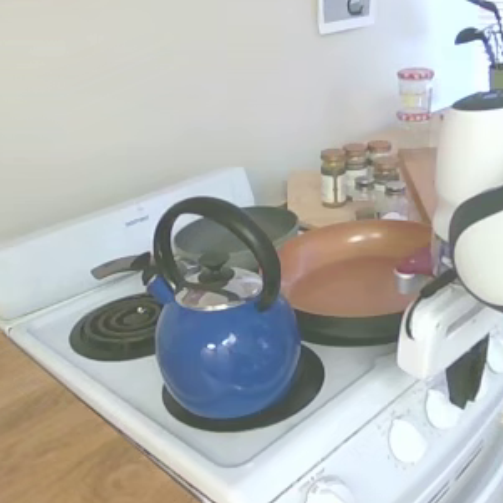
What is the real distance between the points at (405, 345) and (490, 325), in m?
0.112
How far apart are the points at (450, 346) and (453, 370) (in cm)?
8.5
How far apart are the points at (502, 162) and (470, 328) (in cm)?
18.0
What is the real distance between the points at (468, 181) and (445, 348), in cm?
16.4
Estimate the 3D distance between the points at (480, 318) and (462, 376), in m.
0.080
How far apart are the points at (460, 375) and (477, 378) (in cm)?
2.8
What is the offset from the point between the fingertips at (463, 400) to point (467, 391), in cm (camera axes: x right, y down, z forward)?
-0.4, -1.6, -2.7
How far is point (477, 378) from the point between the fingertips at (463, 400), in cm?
3.6
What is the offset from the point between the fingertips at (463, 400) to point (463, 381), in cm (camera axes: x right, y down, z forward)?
-0.9, -2.9, -3.4
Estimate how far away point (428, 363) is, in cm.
60.4
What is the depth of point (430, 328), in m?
0.589
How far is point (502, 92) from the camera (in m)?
0.565
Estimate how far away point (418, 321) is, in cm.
59.5
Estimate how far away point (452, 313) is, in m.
0.603
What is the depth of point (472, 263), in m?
0.474
